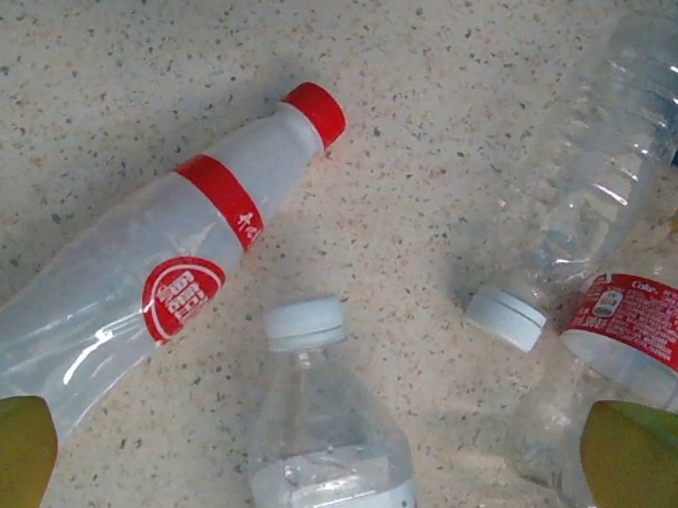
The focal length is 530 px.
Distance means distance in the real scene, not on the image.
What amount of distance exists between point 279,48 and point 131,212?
0.381ft

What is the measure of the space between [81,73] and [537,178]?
0.742 feet

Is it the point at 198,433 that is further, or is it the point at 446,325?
the point at 446,325

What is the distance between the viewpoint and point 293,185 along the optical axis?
0.233 metres

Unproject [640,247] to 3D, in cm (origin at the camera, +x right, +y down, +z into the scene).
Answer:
(14.8, -0.3, 26.8)

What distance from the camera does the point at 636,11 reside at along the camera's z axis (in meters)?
0.297

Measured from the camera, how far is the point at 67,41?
0.239m

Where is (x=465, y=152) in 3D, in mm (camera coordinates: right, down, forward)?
(64, -52, 272)

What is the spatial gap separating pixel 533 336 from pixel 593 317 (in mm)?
28

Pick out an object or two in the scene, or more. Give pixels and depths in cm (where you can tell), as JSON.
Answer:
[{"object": "white-capped Wahaha bottle", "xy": [330, 482], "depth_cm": 18.5}, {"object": "red-capped clear bottle", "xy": [146, 291]}]

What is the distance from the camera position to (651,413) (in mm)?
87

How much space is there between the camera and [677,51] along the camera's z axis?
23.4 cm

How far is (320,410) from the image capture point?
0.191 metres

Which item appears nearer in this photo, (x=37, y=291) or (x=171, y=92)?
(x=37, y=291)

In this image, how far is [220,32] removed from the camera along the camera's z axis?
0.253 meters

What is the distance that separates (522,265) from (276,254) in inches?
4.32

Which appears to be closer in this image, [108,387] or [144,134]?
[108,387]

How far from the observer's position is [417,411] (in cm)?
25.7
